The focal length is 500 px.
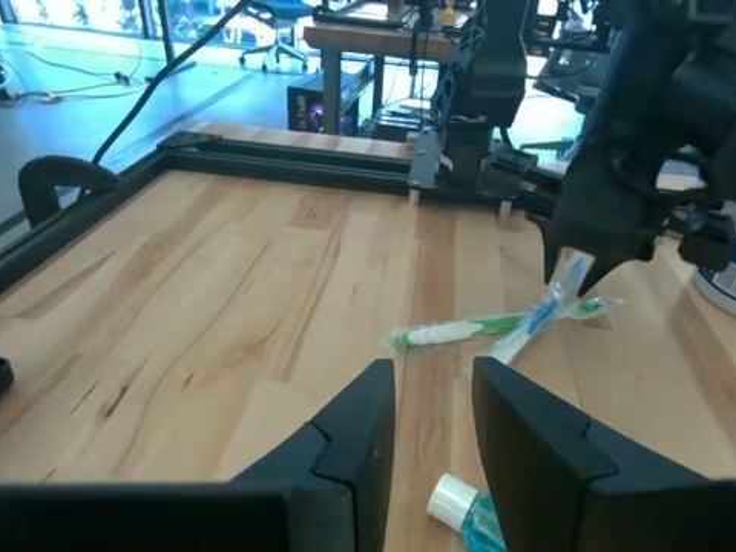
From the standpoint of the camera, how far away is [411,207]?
56.8cm

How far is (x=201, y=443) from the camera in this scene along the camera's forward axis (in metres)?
0.294

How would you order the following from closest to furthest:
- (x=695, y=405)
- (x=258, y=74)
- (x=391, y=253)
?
(x=695, y=405) → (x=391, y=253) → (x=258, y=74)

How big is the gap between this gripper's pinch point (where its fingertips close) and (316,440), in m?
0.047

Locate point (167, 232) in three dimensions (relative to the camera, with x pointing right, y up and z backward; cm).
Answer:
(-19.5, 4.3, -49.6)

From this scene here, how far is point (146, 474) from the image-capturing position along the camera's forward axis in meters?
0.275

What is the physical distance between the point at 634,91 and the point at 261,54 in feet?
14.962

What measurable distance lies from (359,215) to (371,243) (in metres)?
0.059

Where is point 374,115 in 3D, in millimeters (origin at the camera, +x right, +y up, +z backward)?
(40, 863, -2687)

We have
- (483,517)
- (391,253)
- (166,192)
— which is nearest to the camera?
(483,517)

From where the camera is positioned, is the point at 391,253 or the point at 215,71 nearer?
the point at 391,253

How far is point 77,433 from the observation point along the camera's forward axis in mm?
296

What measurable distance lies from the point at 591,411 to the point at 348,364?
0.553 ft

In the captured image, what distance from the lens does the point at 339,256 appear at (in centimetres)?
47.3

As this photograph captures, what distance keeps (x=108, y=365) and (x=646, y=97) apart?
38.3cm

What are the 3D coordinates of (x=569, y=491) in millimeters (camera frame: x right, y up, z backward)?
(25, -27, -60)

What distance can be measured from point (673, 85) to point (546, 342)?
200mm

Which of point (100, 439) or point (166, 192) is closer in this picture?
point (100, 439)

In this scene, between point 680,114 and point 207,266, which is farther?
point 207,266

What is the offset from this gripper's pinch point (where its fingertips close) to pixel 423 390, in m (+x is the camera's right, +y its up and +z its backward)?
(0.023, -0.058, -0.227)

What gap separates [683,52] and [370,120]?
8.145 ft

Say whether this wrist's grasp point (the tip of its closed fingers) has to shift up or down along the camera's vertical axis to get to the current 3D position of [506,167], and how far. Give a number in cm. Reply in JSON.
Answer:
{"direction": "up", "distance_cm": 10.1}

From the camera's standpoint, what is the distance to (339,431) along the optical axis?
7.0cm

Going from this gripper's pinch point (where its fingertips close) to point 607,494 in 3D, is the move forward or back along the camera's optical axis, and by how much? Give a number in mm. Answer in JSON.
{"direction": "back", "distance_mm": 56}

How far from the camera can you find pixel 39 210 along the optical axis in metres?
0.532

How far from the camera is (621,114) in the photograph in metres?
0.299

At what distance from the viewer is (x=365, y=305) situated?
0.410 meters
